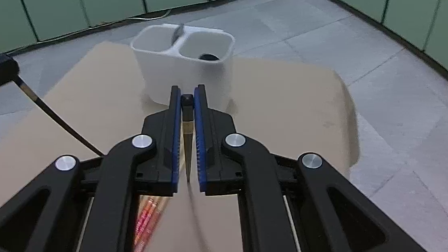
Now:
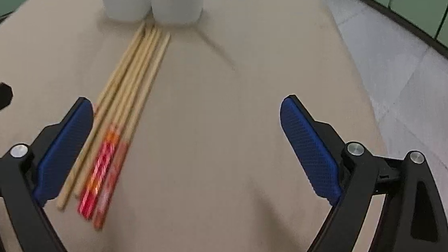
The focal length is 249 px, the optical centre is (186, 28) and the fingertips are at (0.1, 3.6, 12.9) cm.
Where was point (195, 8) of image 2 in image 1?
[223, 102]
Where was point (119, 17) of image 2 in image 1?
[159, 100]
